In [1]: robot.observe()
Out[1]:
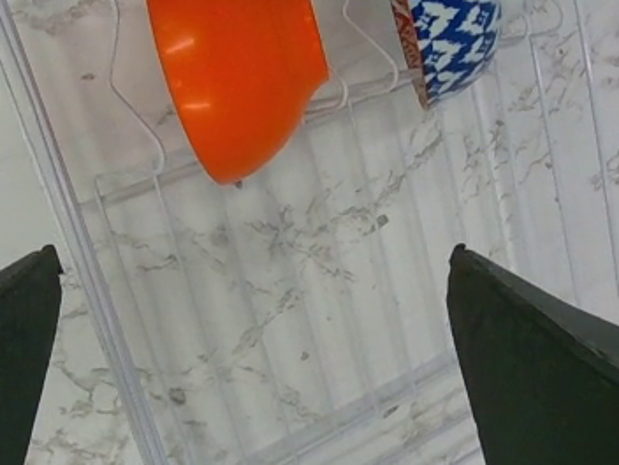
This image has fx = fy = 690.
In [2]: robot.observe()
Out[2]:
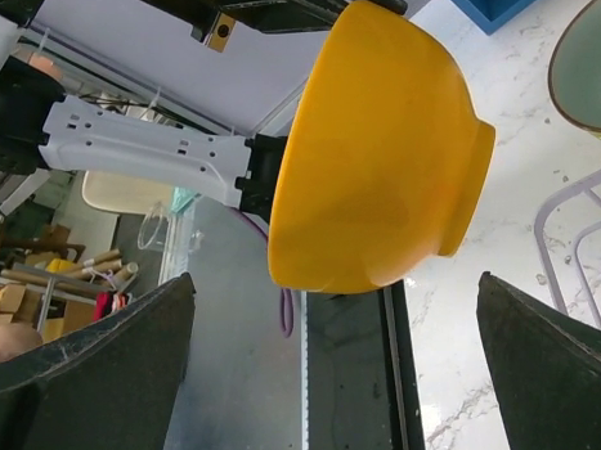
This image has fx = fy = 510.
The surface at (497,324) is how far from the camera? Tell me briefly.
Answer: I'd estimate 128 mm.
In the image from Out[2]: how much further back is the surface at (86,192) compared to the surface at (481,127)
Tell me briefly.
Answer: My estimate is 1873 mm.
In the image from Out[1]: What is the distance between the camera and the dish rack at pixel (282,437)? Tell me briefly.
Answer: Depth: 439 mm.
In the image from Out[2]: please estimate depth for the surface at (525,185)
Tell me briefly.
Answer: I'd estimate 424 mm.
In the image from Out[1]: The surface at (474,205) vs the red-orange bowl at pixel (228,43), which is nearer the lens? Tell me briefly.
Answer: It looks like the red-orange bowl at pixel (228,43) is nearer.
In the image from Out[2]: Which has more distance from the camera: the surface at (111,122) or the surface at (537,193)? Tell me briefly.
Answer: The surface at (111,122), it's more distant.
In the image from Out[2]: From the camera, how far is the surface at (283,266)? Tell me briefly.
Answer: That's 164 mm.
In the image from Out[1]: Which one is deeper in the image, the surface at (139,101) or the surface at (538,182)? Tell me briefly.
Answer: That's the surface at (538,182).
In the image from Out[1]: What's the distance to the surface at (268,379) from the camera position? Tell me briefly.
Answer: I'd estimate 426 mm.
